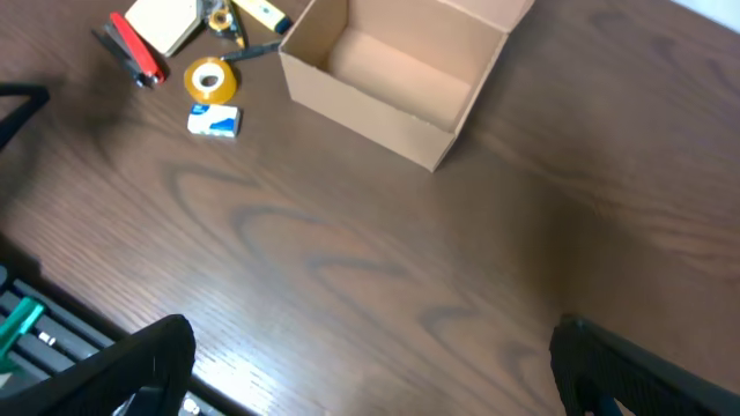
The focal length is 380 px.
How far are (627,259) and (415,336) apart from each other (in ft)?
0.86

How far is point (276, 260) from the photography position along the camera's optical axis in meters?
0.41

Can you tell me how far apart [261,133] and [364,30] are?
18.7cm

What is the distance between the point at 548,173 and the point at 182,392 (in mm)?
452

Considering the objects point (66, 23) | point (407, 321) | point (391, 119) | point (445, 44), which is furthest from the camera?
point (66, 23)

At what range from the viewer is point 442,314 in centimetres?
40.3

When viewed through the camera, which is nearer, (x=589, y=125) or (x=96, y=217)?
(x=96, y=217)

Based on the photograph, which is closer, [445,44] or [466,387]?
[466,387]

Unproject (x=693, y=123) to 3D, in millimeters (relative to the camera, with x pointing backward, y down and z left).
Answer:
(-479, -107, -421)

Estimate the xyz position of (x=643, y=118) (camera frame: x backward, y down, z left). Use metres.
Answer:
(-0.477, -0.113, -0.355)

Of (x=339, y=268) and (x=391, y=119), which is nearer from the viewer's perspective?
(x=391, y=119)

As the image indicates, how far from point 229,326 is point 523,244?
1.094 ft

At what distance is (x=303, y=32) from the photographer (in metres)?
0.39

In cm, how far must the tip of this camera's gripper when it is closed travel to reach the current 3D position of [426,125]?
28.4

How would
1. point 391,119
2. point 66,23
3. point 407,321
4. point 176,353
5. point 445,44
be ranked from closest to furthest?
point 176,353
point 391,119
point 407,321
point 445,44
point 66,23

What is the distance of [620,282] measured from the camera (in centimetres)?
42.2

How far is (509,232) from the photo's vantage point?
429mm

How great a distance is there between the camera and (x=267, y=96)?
454 mm

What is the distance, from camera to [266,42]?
0.47 m

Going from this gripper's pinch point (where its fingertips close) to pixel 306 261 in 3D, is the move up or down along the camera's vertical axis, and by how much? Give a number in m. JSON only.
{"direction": "down", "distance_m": 0.026}

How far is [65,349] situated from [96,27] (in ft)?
1.25

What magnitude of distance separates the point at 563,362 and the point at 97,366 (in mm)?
98

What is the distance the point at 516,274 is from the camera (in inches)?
16.46

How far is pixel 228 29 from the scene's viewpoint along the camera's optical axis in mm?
461

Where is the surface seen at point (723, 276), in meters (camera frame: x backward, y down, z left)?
(-0.431, 0.082, -0.413)

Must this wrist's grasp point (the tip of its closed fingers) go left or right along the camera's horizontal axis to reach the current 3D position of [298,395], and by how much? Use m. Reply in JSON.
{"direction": "left", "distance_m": 0.068}

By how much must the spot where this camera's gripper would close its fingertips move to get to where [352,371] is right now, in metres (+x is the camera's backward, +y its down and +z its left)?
(-0.290, 0.135, 0.015)
